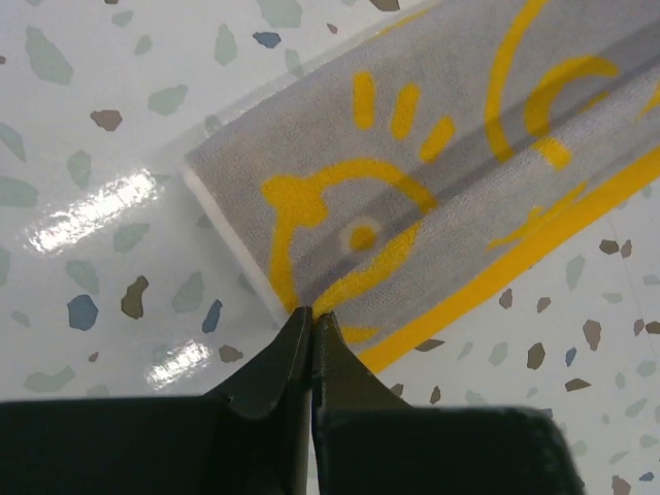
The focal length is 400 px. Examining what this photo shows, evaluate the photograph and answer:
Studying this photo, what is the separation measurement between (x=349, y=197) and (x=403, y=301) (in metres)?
0.057

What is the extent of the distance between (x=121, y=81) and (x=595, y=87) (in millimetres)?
219

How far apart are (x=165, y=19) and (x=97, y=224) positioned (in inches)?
3.45

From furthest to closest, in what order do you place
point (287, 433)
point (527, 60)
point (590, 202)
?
point (590, 202)
point (527, 60)
point (287, 433)

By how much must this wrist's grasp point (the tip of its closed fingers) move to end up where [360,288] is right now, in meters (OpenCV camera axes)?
(0.019, -0.007, 0.037)

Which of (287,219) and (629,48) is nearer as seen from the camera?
(287,219)

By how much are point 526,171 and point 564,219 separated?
0.138 ft

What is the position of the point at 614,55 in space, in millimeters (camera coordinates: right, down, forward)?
(138, -97, 197)

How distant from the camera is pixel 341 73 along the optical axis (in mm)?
173

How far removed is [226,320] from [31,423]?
0.512ft

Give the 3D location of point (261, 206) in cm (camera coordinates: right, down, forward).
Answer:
(-3.2, -1.9, 17.4)

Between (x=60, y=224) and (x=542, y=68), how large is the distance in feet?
0.746

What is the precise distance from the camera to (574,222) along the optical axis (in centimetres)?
21.5

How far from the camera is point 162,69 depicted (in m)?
0.162

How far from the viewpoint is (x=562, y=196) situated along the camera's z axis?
0.204 meters

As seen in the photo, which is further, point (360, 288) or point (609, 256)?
point (609, 256)

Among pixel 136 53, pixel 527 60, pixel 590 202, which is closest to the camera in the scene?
pixel 136 53

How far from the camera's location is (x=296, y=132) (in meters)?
0.172

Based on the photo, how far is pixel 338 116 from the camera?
0.174 m

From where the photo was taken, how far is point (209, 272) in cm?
18.0

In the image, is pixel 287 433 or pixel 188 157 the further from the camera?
pixel 188 157

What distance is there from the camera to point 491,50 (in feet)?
0.600

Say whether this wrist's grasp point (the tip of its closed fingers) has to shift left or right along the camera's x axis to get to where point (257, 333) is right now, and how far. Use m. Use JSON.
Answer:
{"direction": "left", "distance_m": 0.029}

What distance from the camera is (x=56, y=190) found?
0.527 ft

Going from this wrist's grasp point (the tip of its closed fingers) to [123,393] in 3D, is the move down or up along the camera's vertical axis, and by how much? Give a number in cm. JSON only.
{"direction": "down", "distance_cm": 4.0}

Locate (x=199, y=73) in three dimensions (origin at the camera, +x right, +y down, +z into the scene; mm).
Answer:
(-57, -73, 165)

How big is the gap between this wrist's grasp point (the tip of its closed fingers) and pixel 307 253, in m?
0.041
